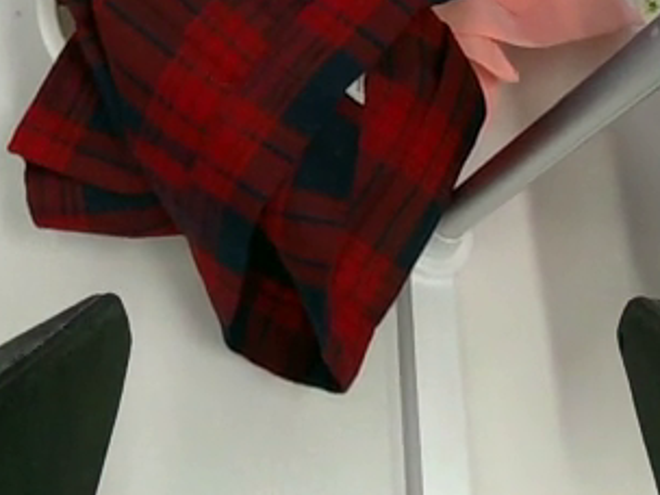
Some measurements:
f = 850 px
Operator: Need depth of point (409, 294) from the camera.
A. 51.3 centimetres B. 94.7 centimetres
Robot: A
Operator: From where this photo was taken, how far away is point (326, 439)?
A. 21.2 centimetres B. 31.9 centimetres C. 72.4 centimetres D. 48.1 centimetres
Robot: D
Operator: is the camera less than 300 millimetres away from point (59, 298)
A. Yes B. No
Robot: B
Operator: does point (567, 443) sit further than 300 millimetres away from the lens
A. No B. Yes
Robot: B
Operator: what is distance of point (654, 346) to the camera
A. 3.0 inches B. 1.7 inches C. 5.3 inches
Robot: C
